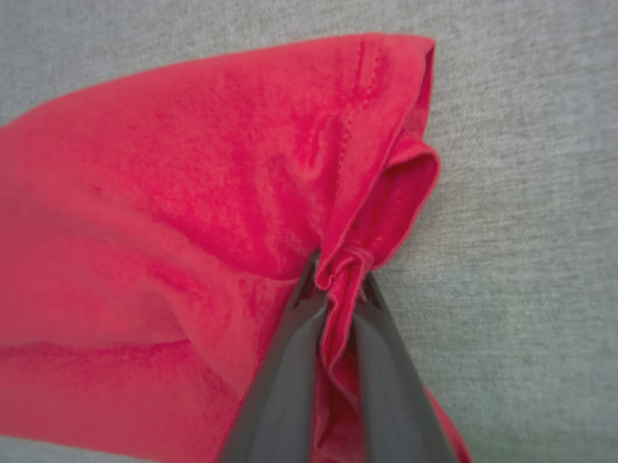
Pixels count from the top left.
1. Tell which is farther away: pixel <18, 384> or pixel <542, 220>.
Pixel <18, 384>.
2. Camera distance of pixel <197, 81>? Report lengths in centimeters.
About 9 centimeters.
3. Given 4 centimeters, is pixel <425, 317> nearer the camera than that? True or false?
False.
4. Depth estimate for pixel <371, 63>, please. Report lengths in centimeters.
About 8 centimeters.
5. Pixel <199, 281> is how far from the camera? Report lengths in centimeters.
About 10 centimeters.
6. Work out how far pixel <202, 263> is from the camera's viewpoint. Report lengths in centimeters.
About 10 centimeters.
